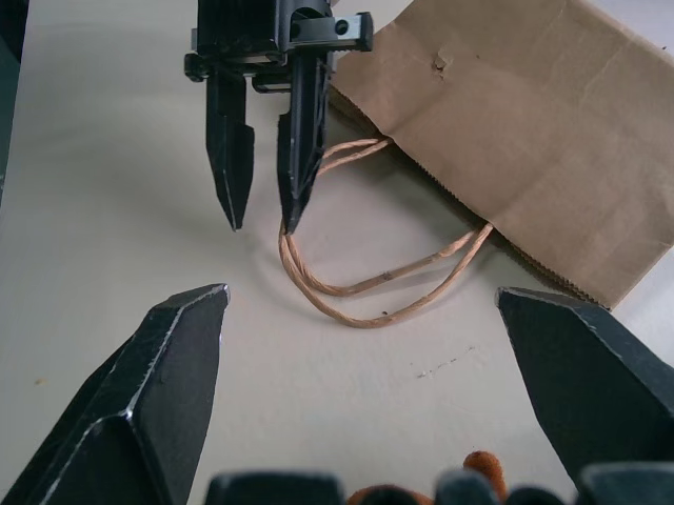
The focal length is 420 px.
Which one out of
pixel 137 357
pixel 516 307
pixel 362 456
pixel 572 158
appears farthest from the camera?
pixel 572 158

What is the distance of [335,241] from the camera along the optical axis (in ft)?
0.66

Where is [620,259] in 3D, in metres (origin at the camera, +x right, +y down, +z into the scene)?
(0.134, 0.003, 0.193)

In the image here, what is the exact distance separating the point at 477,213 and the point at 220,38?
5.63 inches

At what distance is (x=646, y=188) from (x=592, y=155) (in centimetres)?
3.0

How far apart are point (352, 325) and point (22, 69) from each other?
25.8 centimetres

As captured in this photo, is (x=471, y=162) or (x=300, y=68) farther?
(x=471, y=162)

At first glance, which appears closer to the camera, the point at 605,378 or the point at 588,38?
the point at 605,378

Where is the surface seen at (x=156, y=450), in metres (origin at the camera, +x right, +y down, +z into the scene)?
(-0.027, 0.030, 0.062)

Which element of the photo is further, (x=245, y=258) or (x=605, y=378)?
(x=245, y=258)

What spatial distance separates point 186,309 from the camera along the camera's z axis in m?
0.08

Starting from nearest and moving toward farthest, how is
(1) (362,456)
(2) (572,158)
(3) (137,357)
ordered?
1. (3) (137,357)
2. (1) (362,456)
3. (2) (572,158)

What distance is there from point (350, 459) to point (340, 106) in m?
0.19

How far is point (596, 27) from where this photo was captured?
0.762 feet

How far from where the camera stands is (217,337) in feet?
0.30

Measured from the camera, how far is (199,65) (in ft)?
0.55

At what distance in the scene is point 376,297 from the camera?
0.19 metres

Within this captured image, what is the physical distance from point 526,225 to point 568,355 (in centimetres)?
14.4

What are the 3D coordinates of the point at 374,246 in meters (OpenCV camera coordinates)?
(0.019, -0.003, 0.203)

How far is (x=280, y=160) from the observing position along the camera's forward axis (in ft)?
0.56

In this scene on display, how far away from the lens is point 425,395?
16.4 centimetres

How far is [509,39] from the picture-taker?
0.795ft

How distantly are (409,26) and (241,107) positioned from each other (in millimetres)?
133
